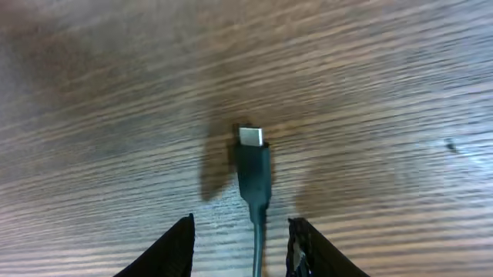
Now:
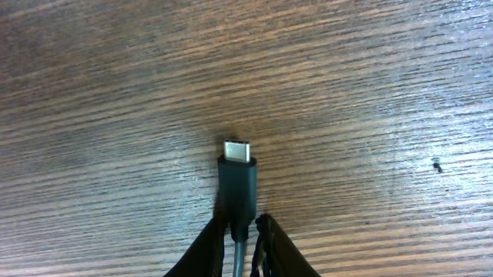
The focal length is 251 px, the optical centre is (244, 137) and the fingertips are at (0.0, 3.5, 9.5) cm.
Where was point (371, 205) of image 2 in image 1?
[387, 189]
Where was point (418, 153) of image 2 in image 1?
[430, 134]
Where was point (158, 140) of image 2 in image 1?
[185, 129]
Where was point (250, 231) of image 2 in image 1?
[269, 215]
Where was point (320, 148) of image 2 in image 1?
[331, 132]
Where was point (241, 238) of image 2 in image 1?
[259, 221]
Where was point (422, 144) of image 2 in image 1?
[433, 125]
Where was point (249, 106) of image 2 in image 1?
[264, 95]
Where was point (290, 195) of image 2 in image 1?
[305, 179]
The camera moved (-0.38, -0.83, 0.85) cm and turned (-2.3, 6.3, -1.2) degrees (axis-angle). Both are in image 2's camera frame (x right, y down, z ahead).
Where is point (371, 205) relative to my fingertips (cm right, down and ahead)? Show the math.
Same point in image 1: (387, 189)
Lens distortion: small
With the camera's turn undone = (387, 189) rotated by (2.3, -6.3, 1.2) degrees = (351, 179)
Shift in y = 179 - 205 = -26 px
Pixels from centre = 179 - 137 = 42 px
Depth = (focal length * move down - pixels from centre * move ahead) / shift = (251 * (-0.83) - 42 * 0.85) / (-26) = (-208.33 - 35.7) / (-26) = -244.03 / (-26) = 9.4 cm
Right of the camera = (x - centre x) * depth / focal length = (371 - 244) * 9.4 / 251 = 4.8 cm
Down from the camera = (y - centre y) * depth / focal length = (205 - 137) * 9.4 / 251 = 2.5 cm
Offset = (right, down, depth) - fingertips = (4.8, 2.5, 9.4) - (0.0, 3.5, 9.5) = (4.8, -1.0, -0.1) cm
Between the fingers? maybe
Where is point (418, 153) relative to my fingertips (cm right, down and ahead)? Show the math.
Same point in image 1: (430, 134)
Lens distortion: small
With the camera's turn undone = (430, 134) rotated by (2.3, -6.3, 1.2) degrees = (391, 128)
Shift in x = 391 - 418 = -27 px
Pixels from centre = 391 - 244 = 147 px
Depth = (focal length * move right - pixels from centre * move ahead) / shift = (251 * (-0.38) - 147 * 0.85) / (-27) = (-95.38 - 124.95) / (-27) = -220.33 / (-27) = 8.2 cm
Right of the camera = (x - centre x) * depth / focal length = (418 - 244) * 8.2 / 251 = 5.7 cm
Down from the camera = (y - centre y) * depth / focal length = (153 - 137) * 8.2 / 251 = 0.5 cm
Offset = (right, down, depth) - fingertips = (5.7, 0.5, 8.2) - (0.0, 3.5, 9.5) = (5.7, -3.0, -1.3) cm
Between the fingers? no
